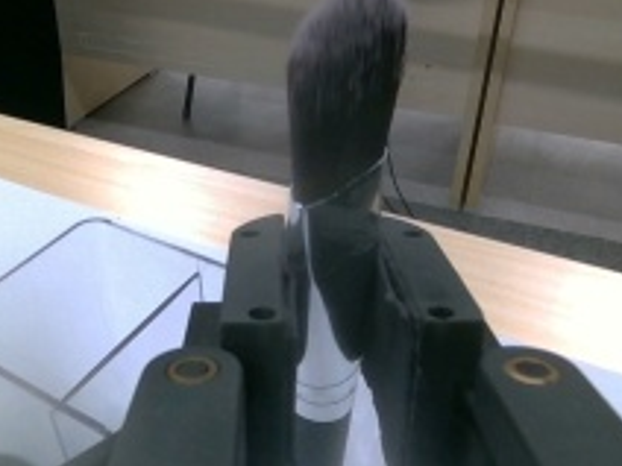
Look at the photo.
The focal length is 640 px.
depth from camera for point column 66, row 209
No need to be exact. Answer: 376 mm
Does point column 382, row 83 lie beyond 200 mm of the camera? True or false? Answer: false
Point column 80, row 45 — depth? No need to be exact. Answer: 1677 mm
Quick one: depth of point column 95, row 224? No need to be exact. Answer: 196 mm
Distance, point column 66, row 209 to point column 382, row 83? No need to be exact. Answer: 336 mm
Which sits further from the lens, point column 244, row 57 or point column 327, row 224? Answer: point column 244, row 57
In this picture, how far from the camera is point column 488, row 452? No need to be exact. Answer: 74 mm
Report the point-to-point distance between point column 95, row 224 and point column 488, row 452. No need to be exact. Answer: 153 mm
